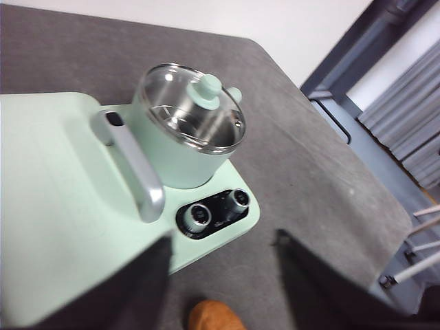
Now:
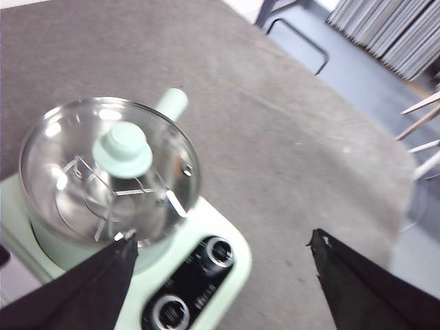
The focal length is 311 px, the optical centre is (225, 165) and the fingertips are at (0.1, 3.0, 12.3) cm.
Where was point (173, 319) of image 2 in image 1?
[200, 217]
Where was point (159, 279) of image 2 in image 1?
[193, 198]
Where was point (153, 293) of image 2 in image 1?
[187, 203]
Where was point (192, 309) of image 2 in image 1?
[212, 225]
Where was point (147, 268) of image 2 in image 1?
[185, 188]
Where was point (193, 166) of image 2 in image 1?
[242, 123]
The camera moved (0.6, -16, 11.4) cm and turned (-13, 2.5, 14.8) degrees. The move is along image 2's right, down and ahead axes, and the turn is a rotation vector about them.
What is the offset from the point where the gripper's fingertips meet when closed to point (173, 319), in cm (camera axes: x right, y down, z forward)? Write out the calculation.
In image 1: (200, 217)
Lens distortion: small
Without the rotation = (200, 217) rotated by (13, -2.5, -14.8) degrees = (192, 153)
Shift in y = 153 - 319 = -166 px
Pixels from centre = 153 - 165 = -12 px
Depth = (focal length * move down - pixels from centre * move ahead) / shift = (311 * (-16) - (-12) * 11.4) / (-166) = (-4976 - (-136.8)) / (-166) = -4839.2 / (-166) = 29.2 cm
Right of the camera = (x - centre x) * depth / focal length = (173 - 225) * 29.2 / 311 = -4.9 cm
Down from the camera = (y - centre y) * depth / focal length = (319 - 165) * 29.2 / 311 = 14.5 cm
From the fingertips = (right, down, depth) - fingertips = (-4.9, 14.5, 29.2) - (0.1, 3.0, 12.3) = (-5.0, 11.5, 16.9) cm
Is that point where the fingertips would close? no
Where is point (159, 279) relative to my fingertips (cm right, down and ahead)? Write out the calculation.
In image 1: (193, 198)
Lens distortion: small
Without the rotation = (193, 198) rotated by (13, -2.5, -14.8) degrees = (180, 137)
Shift in y = 137 - 279 = -142 px
Pixels from centre = 137 - 165 = -28 px
Depth = (focal length * move down - pixels from centre * move ahead) / shift = (311 * (-16) - (-28) * 11.4) / (-142) = (-4976 - (-319.2)) / (-142) = -4656.8 / (-142) = 32.8 cm
Right of the camera ≈ -6.8 cm
Down from the camera ≈ 12.0 cm
From the fingertips = (right, down, depth) - fingertips = (-6.8, 12.0, 32.8) - (0.1, 3.0, 12.3) = (-6.9, 9.0, 20.5) cm
Is that point where the fingertips would close? no
